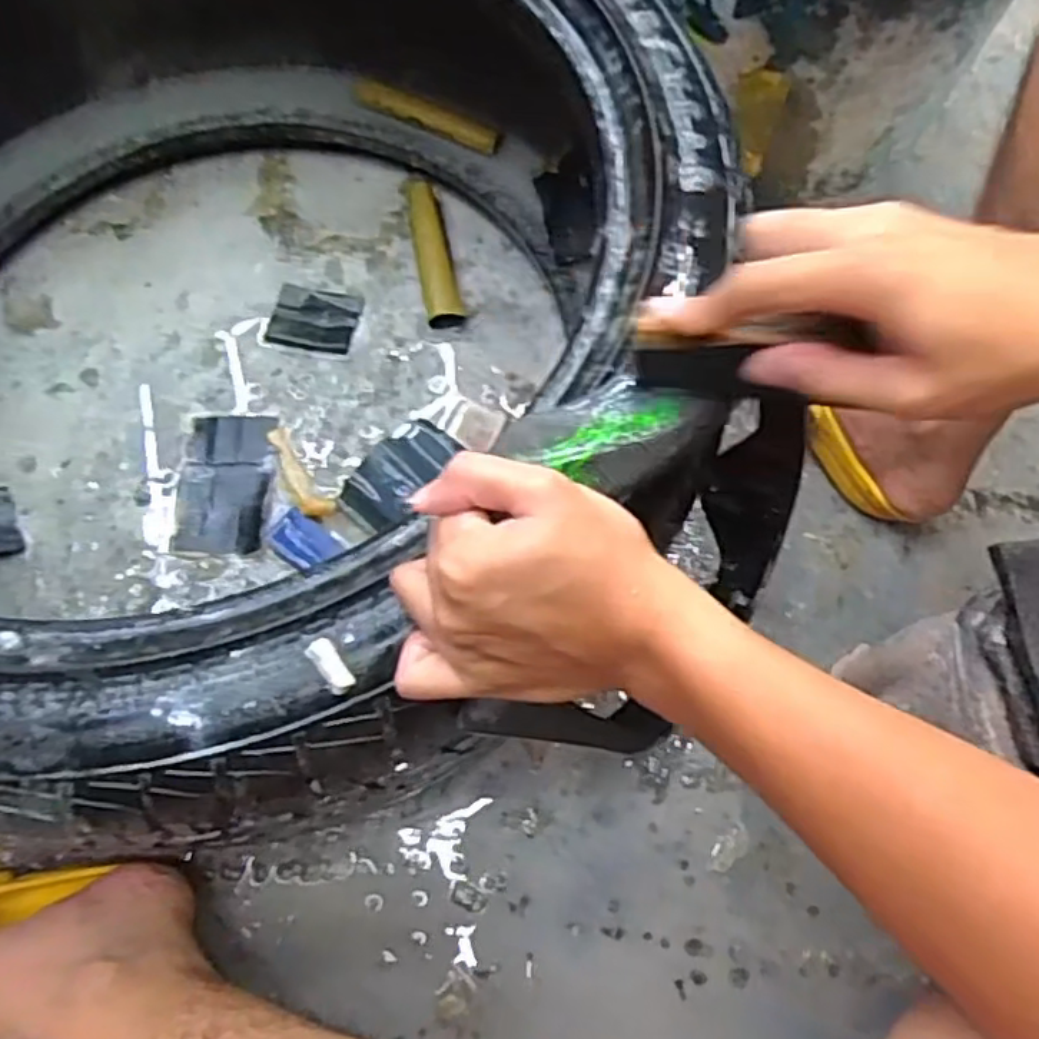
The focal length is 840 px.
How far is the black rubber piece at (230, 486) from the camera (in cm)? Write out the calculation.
Edges: (233, 415), (218, 556)
Actual size: about 11.1 cm
Size in the image = sqrt((233 - 218)^2 + (556 - 415)^2) = 142 px
Distance from the camera = focal length * actual size / size in the image = 840 * 11.1 / 142 = 65.7 cm
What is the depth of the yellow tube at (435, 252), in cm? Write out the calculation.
Edges: (412, 176), (450, 328)
Actual size: about 13.6 cm
Size in the image = sqrt((450 - 412)^2 + (328 - 176)^2) = 157 px
Distance from the camera = focal length * actual size / size in the image = 840 * 13.6 / 157 = 72.8 cm
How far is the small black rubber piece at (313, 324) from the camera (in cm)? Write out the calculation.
Edges: (272, 312), (357, 328)
Actual size: about 7.3 cm
Size in the image = sqrt((357 - 272)^2 + (328 - 312)^2) = 86 px
Distance from the camera = focal length * actual size / size in the image = 840 * 7.3 / 86 = 71.3 cm
